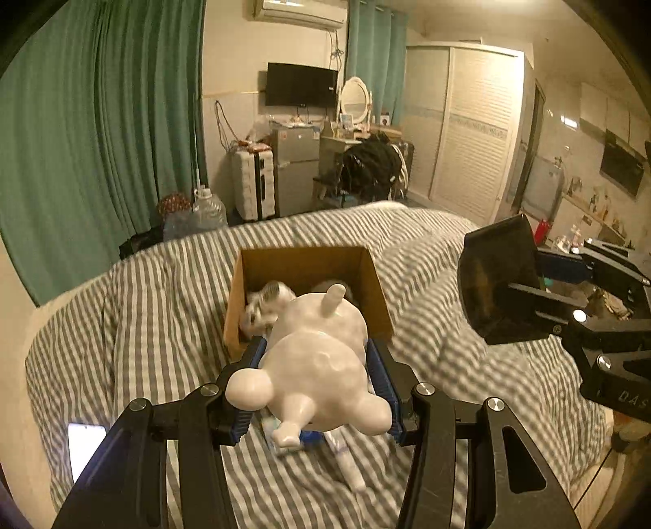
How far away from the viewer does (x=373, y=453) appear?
0.27 meters

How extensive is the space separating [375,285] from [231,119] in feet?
6.93

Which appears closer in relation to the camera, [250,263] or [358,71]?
[250,263]

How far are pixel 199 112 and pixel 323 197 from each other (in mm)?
1316

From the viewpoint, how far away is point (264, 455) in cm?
24.7

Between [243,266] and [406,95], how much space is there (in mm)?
3110

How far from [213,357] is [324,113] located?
2.49 meters

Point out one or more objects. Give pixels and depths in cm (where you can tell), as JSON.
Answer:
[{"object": "white ceramic pig figurine", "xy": [322, 358], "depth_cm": 7.7}, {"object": "lit phone", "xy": [84, 448]}, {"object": "blue tissue pack", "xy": [309, 438], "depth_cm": 27.0}, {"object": "open cardboard box", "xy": [366, 273], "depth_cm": 41.0}]

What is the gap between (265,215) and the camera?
2.02 meters

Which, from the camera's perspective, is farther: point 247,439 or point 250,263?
point 250,263

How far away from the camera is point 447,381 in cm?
27.8

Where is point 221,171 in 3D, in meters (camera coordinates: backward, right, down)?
(-1.992, -0.842, -0.954)

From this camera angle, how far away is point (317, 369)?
0.246ft

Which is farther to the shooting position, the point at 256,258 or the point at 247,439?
the point at 256,258

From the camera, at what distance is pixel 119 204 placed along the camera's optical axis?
1.56 m

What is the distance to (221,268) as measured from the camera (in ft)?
1.60

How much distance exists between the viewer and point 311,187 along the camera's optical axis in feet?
6.96

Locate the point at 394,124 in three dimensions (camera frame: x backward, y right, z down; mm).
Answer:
(-2502, 945, -1851)
